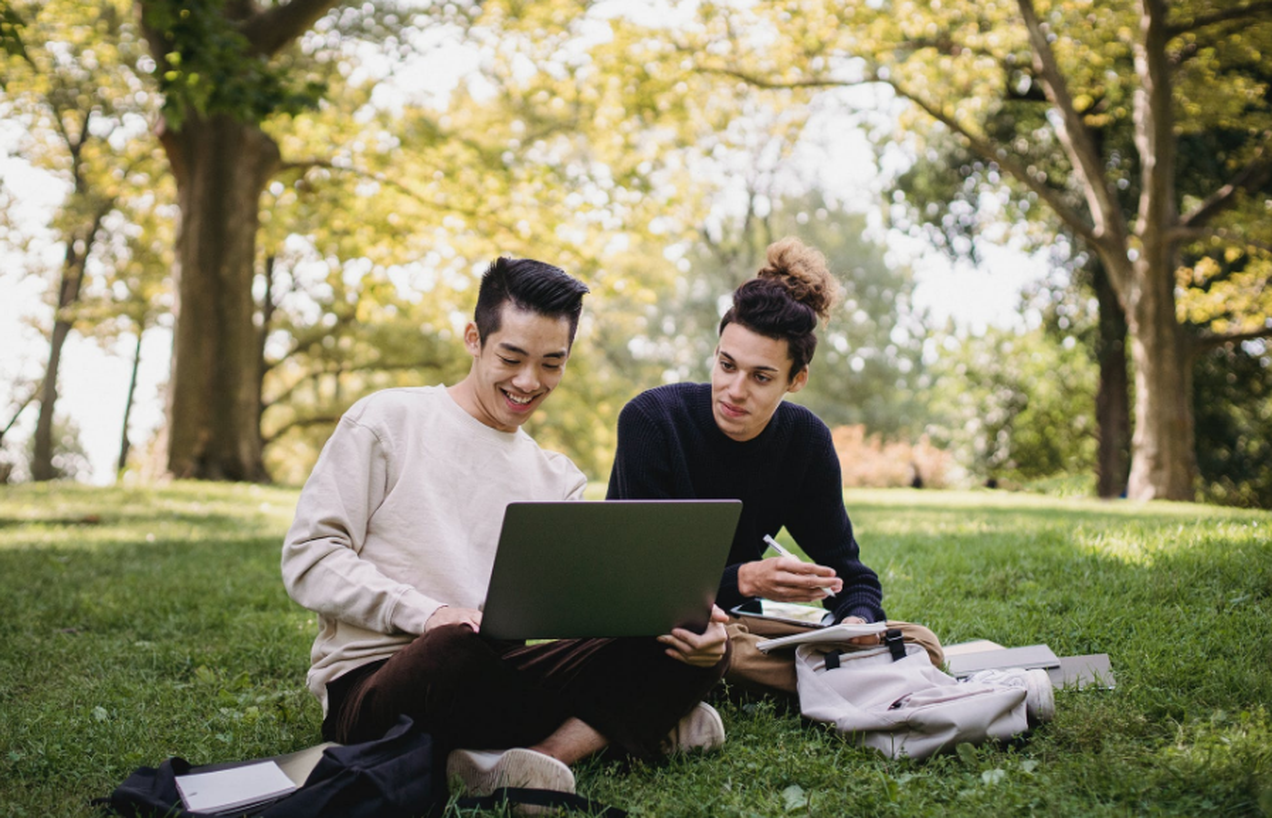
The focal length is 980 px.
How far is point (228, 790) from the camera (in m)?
2.529
